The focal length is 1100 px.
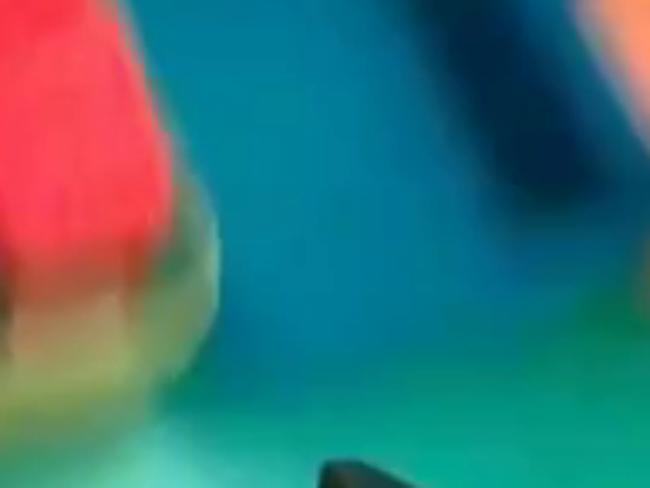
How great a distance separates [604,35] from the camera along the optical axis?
33.4 centimetres

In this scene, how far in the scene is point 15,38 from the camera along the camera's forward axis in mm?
261

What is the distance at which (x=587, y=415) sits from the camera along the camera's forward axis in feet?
1.14

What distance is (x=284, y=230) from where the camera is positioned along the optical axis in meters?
0.35

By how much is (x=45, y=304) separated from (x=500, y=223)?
0.574 feet

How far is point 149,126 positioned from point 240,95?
11.8 cm

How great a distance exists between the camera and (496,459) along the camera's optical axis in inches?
13.12

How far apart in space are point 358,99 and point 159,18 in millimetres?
73

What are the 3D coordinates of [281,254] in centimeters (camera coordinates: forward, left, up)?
(34.8, 1.5, -0.3)

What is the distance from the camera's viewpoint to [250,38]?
0.39 metres

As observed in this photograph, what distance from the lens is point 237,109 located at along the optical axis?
1.220 ft

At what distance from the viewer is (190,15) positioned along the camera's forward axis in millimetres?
387

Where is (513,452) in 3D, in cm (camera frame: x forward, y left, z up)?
(33.5, -5.2, -6.1)

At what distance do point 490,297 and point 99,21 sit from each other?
13.1cm

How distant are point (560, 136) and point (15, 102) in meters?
0.17

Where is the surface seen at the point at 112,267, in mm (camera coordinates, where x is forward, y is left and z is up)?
(247, 49, -5)

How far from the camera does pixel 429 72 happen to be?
396mm
